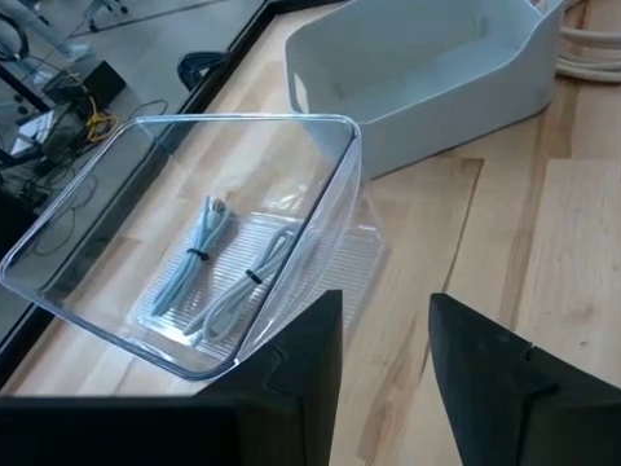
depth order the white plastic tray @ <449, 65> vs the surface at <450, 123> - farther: white plastic tray @ <449, 65>
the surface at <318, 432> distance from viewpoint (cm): 7
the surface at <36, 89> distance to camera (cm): 364
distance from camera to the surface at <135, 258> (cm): 42
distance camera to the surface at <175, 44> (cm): 331
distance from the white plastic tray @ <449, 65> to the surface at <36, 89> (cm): 416
